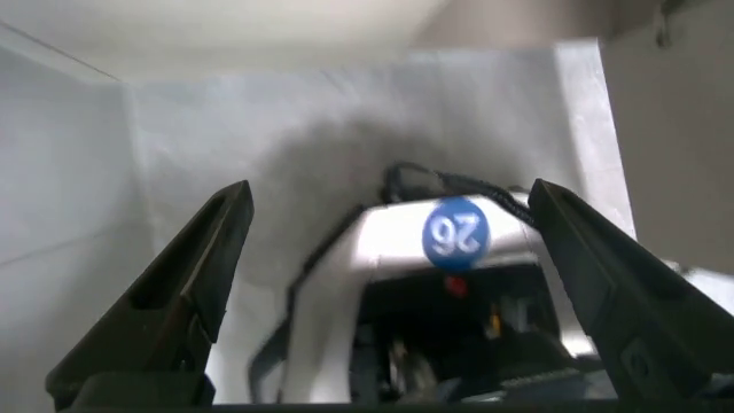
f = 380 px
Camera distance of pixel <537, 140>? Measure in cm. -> 77.0
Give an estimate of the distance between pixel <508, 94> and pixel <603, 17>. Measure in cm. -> 19.1
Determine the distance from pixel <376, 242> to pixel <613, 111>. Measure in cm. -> 52.5
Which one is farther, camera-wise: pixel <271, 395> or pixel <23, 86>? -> pixel <271, 395>
